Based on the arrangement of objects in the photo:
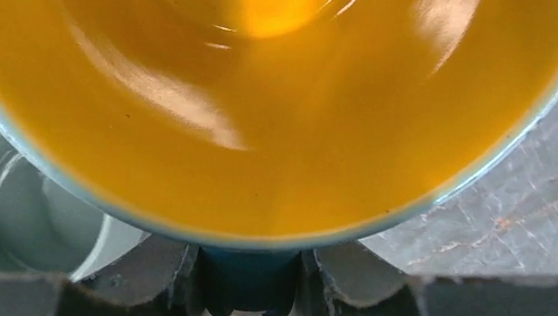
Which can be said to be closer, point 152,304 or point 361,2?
point 152,304

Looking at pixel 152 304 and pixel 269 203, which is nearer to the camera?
pixel 152 304

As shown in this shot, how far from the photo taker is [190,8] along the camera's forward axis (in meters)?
0.125

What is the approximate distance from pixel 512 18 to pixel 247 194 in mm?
56

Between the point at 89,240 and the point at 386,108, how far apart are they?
264 mm

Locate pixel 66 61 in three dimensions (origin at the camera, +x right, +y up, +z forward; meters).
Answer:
(-0.038, 0.017, 0.084)

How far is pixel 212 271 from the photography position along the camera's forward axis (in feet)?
0.343

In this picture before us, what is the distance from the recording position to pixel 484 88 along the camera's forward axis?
86 mm

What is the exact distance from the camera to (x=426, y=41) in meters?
0.104

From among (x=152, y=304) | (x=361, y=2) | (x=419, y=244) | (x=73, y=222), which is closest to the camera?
(x=152, y=304)

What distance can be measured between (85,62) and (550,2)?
81 mm

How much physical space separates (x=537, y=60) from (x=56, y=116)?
7.6 centimetres

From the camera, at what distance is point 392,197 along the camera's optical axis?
8.0cm

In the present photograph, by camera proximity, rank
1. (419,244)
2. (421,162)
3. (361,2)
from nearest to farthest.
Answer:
(421,162), (361,2), (419,244)

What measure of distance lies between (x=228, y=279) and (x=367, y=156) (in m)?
0.040

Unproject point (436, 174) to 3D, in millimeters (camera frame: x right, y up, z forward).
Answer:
(25, -3, 79)

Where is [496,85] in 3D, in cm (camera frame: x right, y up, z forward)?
(3.7, 1.2, 8.4)

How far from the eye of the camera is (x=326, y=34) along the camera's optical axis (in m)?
0.125

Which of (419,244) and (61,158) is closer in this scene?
(61,158)

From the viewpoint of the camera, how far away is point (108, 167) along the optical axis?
7.5 centimetres

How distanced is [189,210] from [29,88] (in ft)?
0.101

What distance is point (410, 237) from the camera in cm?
33.8

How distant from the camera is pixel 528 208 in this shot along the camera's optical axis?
1.152ft
